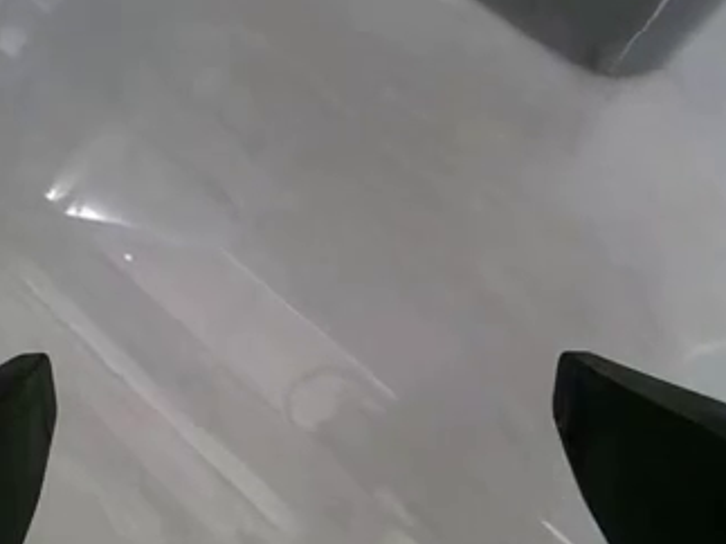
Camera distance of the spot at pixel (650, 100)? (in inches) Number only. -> 10.9
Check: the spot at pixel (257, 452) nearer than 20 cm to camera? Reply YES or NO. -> NO.
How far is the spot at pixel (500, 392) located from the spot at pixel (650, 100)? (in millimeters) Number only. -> 117
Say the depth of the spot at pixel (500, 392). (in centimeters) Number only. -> 26.5
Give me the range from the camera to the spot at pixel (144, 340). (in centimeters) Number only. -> 28.1
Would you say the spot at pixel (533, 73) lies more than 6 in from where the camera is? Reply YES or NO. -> YES.
